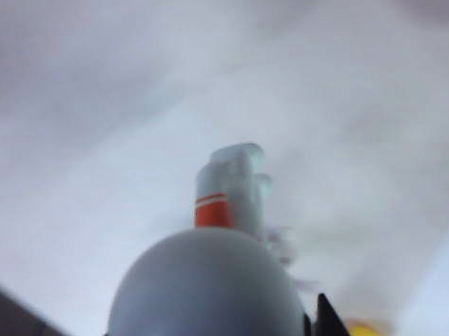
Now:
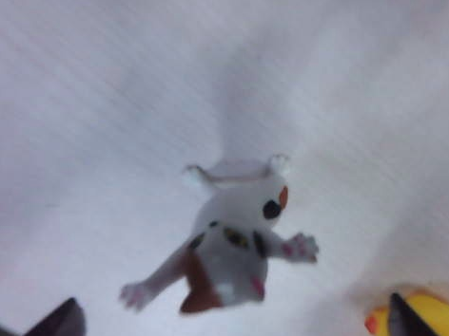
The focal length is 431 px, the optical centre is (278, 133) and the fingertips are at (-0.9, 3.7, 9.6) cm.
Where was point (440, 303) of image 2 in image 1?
[372, 332]
